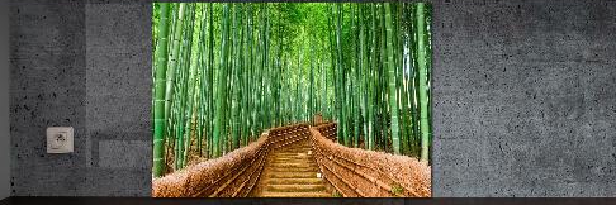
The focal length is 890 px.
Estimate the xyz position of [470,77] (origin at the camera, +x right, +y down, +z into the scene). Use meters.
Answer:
(0.46, -0.07, 2.48)

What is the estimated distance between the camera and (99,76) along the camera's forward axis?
8.51ft

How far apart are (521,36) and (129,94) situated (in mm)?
1115

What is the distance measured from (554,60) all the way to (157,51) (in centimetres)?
111

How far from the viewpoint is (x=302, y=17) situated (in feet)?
8.26

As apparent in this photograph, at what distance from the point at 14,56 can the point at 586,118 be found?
5.30 ft

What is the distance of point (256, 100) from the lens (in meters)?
2.54

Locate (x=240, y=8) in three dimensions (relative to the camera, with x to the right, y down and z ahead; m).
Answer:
(-0.19, -0.26, 2.55)

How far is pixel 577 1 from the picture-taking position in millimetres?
2433

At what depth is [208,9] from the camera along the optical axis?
2.55m

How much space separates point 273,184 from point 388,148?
0.34 m

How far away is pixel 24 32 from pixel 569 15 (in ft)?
5.02

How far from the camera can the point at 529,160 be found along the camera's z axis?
2460mm

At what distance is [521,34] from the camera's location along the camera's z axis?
246cm

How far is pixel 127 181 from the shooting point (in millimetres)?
2612

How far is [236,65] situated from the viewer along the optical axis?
255 cm

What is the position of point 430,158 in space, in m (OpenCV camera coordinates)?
(0.34, 0.16, 2.49)

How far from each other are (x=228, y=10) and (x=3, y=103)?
2.20ft
